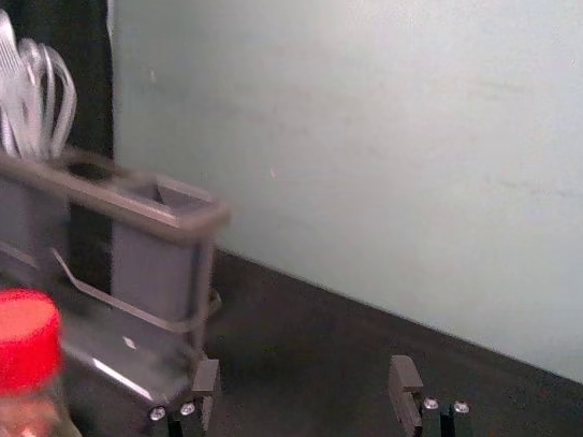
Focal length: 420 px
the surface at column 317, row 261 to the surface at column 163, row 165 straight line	41.9cm
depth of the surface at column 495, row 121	69.1cm
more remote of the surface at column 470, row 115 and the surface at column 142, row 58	the surface at column 142, row 58
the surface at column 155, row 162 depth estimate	98.1cm
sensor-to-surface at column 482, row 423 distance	38.8cm
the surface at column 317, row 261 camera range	89.2cm
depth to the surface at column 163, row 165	97.4cm
